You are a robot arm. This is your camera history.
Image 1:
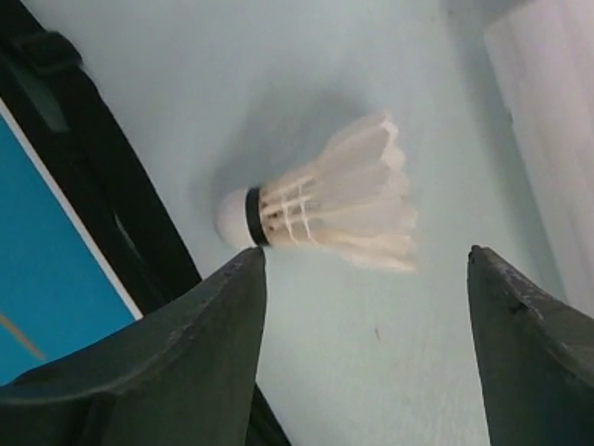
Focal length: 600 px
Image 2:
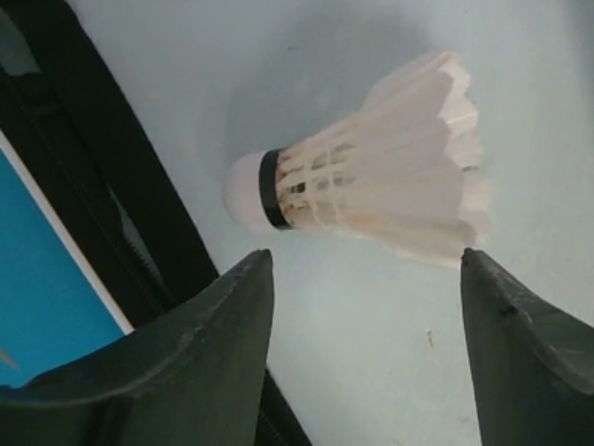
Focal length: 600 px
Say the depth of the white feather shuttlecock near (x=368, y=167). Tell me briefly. About 6.7in.
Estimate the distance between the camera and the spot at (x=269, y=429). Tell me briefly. About 8.1in from the camera.
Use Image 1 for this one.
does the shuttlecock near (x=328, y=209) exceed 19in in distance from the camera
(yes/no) no
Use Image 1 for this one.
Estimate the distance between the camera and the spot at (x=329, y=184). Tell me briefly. Looks like 10.3in.
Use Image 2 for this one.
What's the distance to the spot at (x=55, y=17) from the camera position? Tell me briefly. That's 8.1in.
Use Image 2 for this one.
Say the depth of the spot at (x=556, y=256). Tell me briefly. The camera is 7.9in from the spot at (x=556, y=256).
